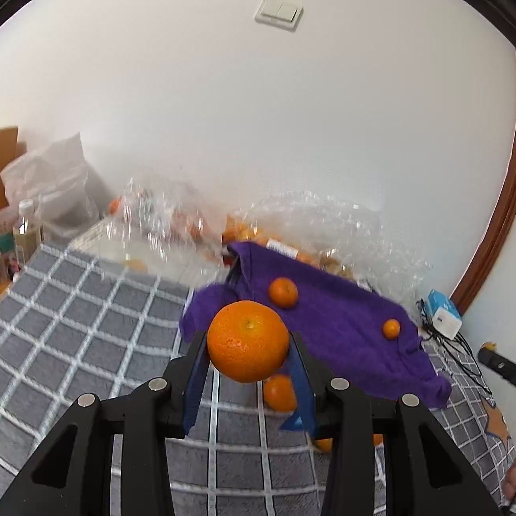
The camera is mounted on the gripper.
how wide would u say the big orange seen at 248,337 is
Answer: 3.7 cm or so.
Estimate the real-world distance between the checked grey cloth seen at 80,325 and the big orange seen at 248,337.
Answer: Around 18.4 cm.
